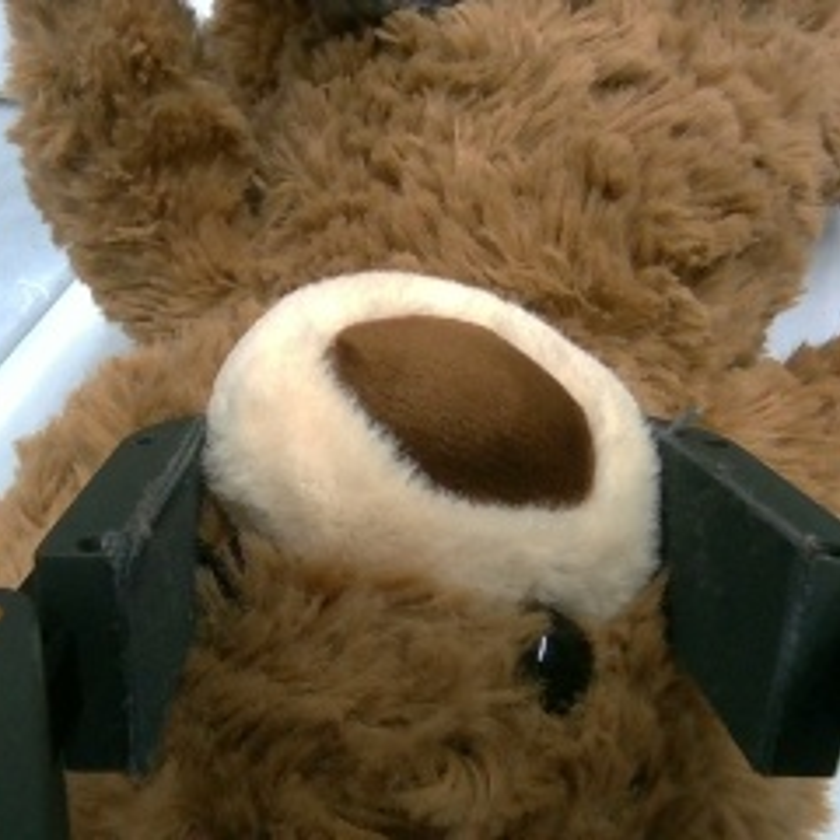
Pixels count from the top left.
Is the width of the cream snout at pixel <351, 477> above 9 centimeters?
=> no
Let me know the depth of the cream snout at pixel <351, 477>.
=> 9.3 centimeters
